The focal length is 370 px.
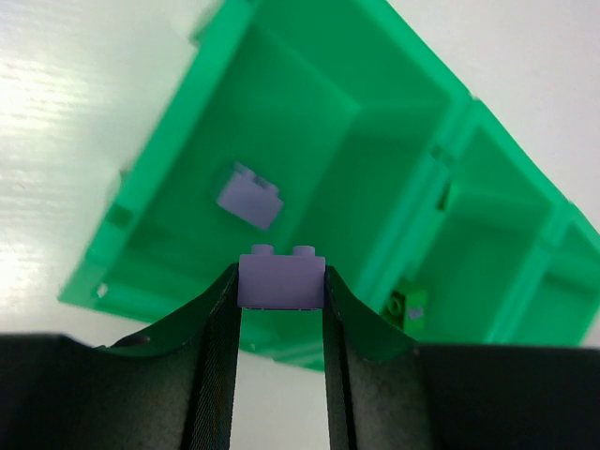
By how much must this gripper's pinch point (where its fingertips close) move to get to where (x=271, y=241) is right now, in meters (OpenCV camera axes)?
(-0.012, -0.009, 0.086)

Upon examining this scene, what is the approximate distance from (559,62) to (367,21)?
274mm

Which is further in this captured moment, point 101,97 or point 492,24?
point 492,24

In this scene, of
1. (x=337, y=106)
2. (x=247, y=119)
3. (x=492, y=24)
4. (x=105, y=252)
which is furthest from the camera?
(x=492, y=24)

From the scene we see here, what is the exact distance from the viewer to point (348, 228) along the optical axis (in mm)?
200

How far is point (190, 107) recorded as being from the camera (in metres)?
0.124

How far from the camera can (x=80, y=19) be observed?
0.548 feet

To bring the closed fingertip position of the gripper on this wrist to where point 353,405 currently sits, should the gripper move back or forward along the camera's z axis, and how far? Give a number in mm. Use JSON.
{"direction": "back", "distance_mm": 84}

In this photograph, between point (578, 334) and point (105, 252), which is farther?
point (578, 334)

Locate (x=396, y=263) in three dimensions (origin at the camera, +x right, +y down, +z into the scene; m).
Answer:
(0.049, 0.018, 0.184)

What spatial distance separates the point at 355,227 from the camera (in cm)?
19.5

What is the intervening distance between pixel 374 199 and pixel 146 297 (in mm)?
122

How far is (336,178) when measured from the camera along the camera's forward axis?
22.8 centimetres

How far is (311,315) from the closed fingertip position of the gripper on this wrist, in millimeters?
56

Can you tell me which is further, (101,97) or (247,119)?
(247,119)

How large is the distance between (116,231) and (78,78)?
0.315 ft

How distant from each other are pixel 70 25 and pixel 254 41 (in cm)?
8.8

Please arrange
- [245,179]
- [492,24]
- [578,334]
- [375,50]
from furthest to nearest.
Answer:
1. [578,334]
2. [492,24]
3. [245,179]
4. [375,50]

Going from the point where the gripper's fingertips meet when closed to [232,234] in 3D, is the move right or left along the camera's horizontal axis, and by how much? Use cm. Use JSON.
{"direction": "left", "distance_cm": 3.4}

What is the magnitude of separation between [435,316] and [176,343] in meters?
0.240

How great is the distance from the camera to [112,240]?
125 mm

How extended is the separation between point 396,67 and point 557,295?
10.76 inches

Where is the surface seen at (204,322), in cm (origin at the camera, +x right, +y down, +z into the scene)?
(-2.3, 2.3, 8.8)

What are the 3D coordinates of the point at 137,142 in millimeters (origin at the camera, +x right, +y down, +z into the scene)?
(-84, -44, 190)

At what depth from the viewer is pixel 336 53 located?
188 millimetres

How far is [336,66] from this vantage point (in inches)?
7.95

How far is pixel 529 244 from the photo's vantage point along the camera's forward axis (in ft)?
0.791
